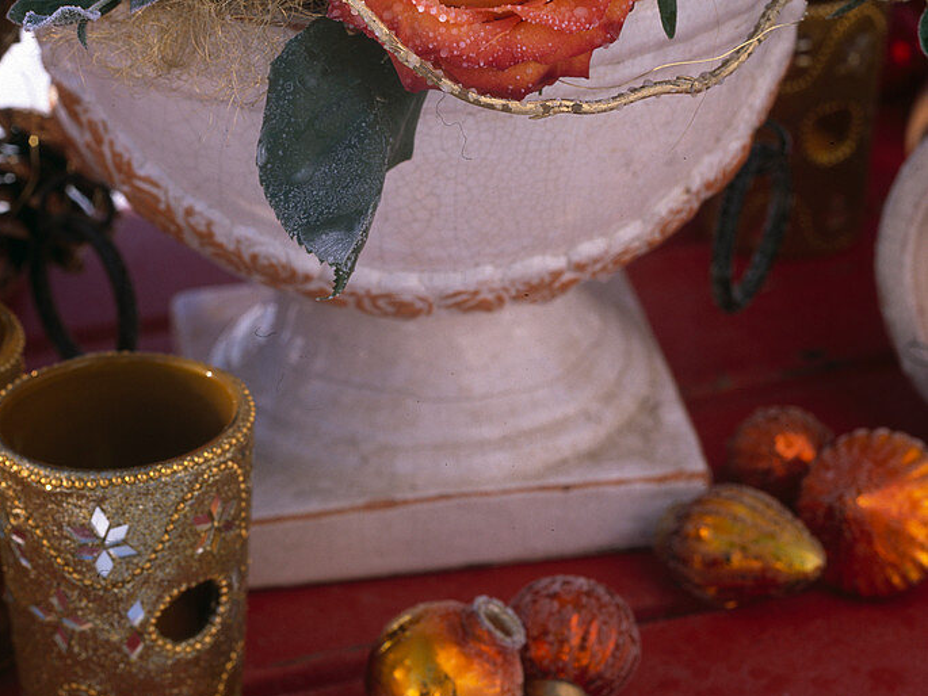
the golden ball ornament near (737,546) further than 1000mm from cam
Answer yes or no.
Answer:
No.
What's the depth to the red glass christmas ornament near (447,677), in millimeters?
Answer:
513
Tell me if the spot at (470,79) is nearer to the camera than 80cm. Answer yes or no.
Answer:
Yes.
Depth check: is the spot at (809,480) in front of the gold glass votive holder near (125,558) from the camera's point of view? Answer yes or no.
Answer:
No.
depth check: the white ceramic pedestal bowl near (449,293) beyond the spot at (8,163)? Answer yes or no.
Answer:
No.
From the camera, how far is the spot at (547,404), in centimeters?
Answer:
61
